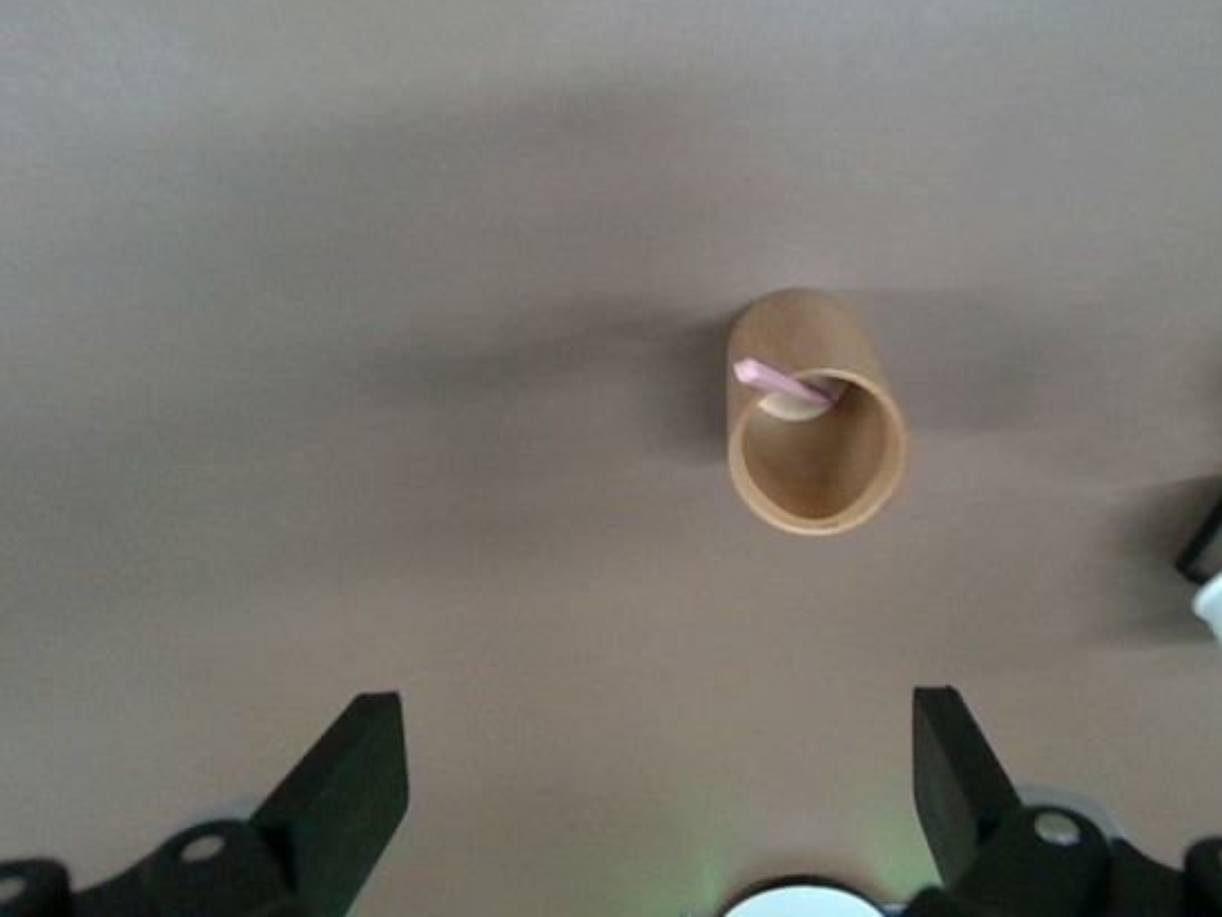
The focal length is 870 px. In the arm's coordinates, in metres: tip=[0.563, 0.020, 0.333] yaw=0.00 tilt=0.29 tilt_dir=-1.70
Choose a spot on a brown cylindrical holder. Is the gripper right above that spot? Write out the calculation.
Brown cylindrical holder: at (815, 471)
Where the gripper would land: (713, 257)
Gap right in the image ≈ 0.052 m
Gap up in the image ≈ -0.091 m
Image right, in the arm's axes = (cos(yaw), sin(yaw)) = (cos(0.00), sin(0.00)) = (1.000, 0.000)
Image up, in the arm's axes = (-sin(yaw), cos(yaw)) = (0.000, 1.000)
Move = gap right × image right + gap up × image up = 0.052 × (1.000, 0.000) + (-0.091) × (0.000, 1.000) = (0.052, -0.091) m
Goal = tip + move = (0.563, 0.020) + (0.052, -0.091) = (0.615, -0.071) m
Length of the move = √(0.052² + (-0.091)²) = 0.105 m
Lined up (within 0.02 m)? 0.105 ≥ 0.02, so no
